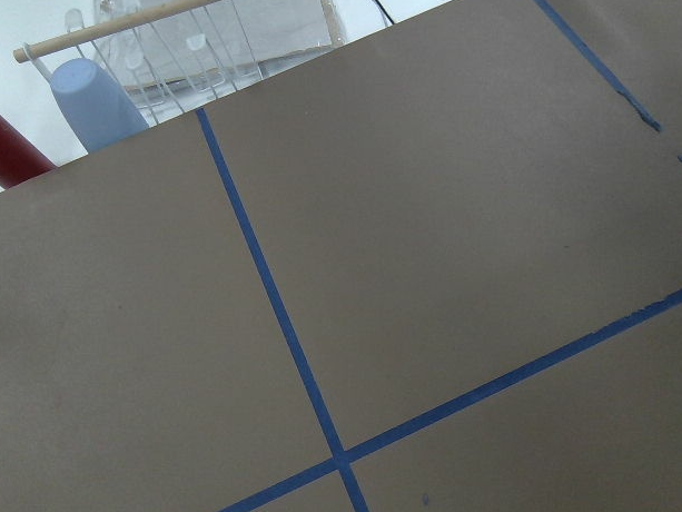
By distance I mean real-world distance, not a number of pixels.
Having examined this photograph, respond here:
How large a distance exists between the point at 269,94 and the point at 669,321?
44.8cm

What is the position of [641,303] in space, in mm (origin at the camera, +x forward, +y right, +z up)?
(439, 255, -40)

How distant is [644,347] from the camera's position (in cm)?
42.4

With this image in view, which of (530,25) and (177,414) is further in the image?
(530,25)

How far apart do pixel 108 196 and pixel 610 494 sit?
533 millimetres

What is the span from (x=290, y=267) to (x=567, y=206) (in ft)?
0.869

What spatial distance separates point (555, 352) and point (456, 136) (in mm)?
231

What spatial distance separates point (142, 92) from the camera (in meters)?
0.644

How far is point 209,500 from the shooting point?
416 millimetres

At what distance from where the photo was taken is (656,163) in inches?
19.26

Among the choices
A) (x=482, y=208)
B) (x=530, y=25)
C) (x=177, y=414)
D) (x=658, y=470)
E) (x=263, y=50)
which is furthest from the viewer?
(x=263, y=50)

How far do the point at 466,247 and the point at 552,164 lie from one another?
123mm

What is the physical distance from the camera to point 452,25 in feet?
1.921

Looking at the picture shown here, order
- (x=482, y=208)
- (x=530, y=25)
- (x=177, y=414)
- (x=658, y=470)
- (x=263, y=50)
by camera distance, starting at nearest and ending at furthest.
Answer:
(x=658, y=470), (x=177, y=414), (x=482, y=208), (x=530, y=25), (x=263, y=50)

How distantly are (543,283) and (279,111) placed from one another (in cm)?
32.3

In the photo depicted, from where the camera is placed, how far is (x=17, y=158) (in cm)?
58.2

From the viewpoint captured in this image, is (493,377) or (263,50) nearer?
(493,377)

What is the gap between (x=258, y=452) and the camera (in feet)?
1.399

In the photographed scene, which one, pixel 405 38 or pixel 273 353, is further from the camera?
pixel 405 38

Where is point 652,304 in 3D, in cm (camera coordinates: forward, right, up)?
(43.8, 26.4, -4.1)

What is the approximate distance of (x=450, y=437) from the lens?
41.4cm

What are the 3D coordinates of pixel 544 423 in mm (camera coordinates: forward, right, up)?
(410, 162, -133)

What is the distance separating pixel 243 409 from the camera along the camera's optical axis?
44.2 cm
